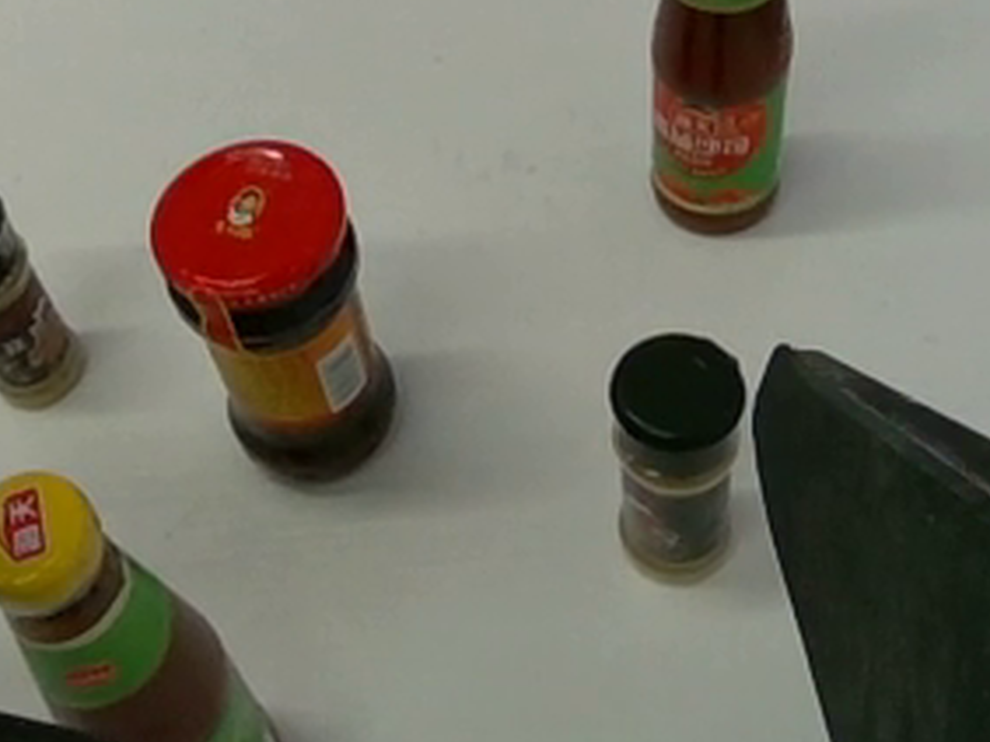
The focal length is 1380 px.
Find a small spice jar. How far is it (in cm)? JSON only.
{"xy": [676, 390], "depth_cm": 41.8}
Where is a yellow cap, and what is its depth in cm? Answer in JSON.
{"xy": [33, 547], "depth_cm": 32.7}
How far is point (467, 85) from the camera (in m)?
0.654
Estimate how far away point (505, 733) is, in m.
0.461
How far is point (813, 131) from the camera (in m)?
0.602
